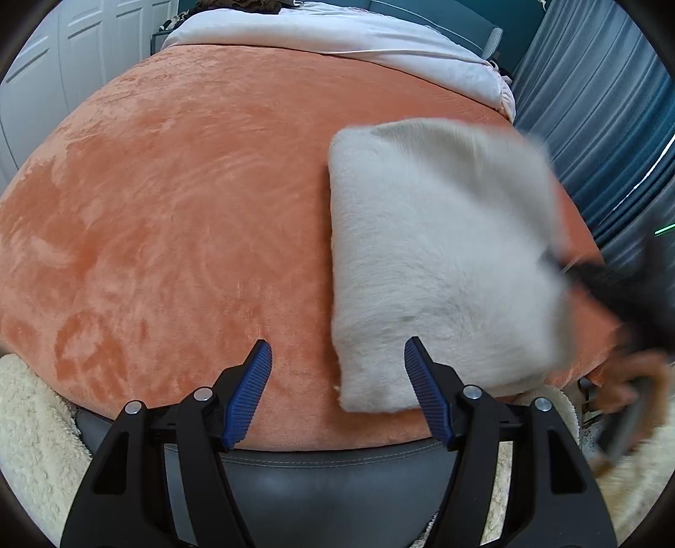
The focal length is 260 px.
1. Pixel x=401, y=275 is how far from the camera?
179 millimeters
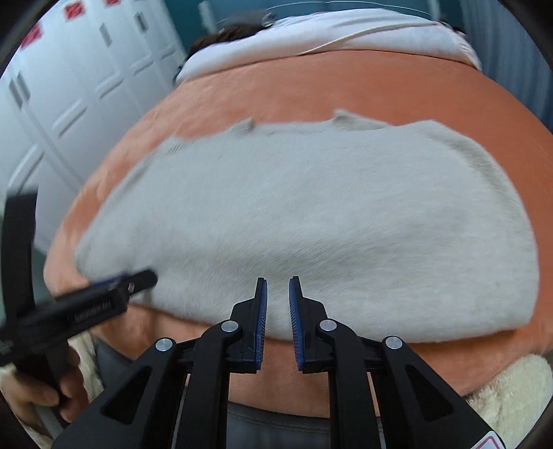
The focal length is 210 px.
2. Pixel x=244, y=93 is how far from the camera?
454 millimeters
